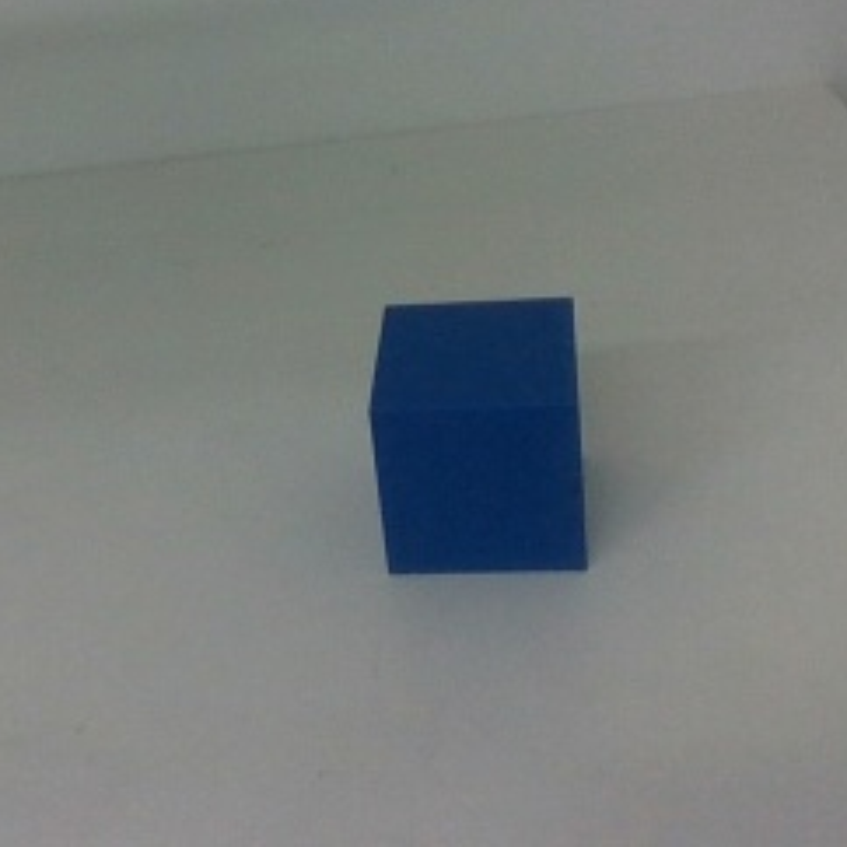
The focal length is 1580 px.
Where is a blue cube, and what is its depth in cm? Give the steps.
Position in the image: (477, 439)
Edges: (470, 301), (482, 570)
Span in the image = √((482 - 470)² + (570 - 301)²) = 269 px
Real span ≈ 6.7 cm
Depth = focal length · real span / span in the image = 1580 · 6.7 / 269 = 39.4 cm
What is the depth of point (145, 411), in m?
0.481
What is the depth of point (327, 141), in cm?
64.7
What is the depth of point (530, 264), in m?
0.536
